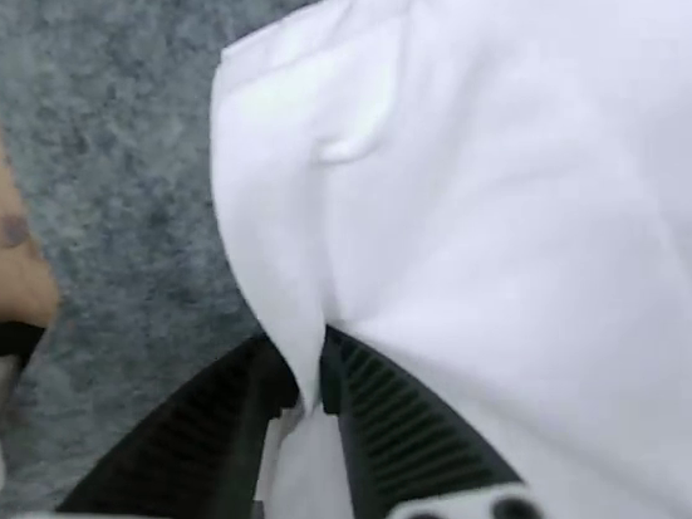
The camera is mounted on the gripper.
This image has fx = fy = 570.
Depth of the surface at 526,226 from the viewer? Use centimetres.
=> 11 cm.
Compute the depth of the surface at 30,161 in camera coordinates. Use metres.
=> 0.10 m.
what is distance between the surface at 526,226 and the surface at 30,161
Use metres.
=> 0.09 m.
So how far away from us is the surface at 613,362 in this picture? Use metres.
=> 0.12 m.
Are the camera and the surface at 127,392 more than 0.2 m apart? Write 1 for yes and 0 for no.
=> 0
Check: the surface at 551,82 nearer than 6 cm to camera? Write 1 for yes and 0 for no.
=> 0
